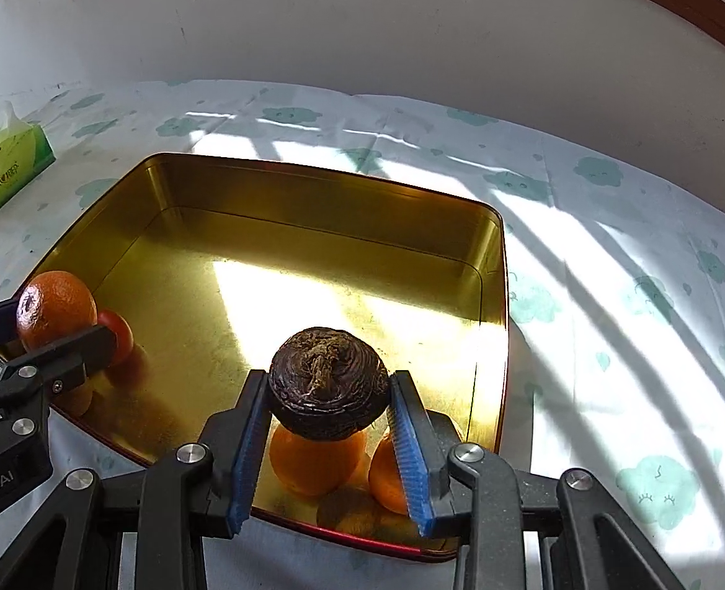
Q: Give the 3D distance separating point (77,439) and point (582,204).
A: A string stretched from point (77,439) to point (582,204) would measure 41.0 centimetres.
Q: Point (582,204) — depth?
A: Measured from the camera, point (582,204) is 30.1 centimetres away.
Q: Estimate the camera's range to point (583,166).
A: The range from the camera to point (583,166) is 34.5 centimetres.
